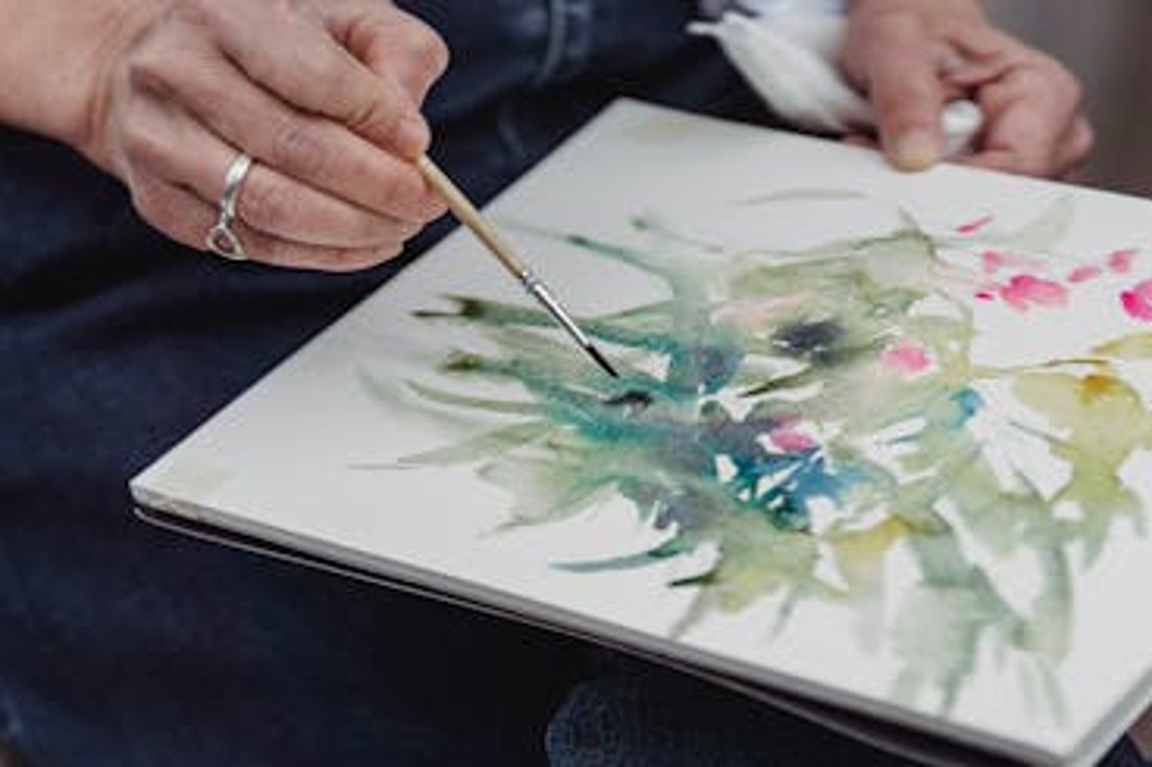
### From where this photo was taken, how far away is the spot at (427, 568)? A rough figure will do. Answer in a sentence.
The range from the camera to the spot at (427, 568) is 38 inches.

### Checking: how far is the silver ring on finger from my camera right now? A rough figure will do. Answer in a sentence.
As far as I can tell, the silver ring on finger is 40 inches from the camera.

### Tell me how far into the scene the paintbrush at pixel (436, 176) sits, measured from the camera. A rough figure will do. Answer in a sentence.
The distance from the camera to the paintbrush at pixel (436, 176) is 40 inches.

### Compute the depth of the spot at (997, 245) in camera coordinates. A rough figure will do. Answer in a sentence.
From the lens, the spot at (997, 245) is about 43 inches away.

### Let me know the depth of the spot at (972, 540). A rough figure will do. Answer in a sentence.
From the viewpoint of this photo, the spot at (972, 540) is 38 inches away.

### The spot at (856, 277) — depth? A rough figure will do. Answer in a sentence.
The distance from the camera to the spot at (856, 277) comes out to 43 inches.

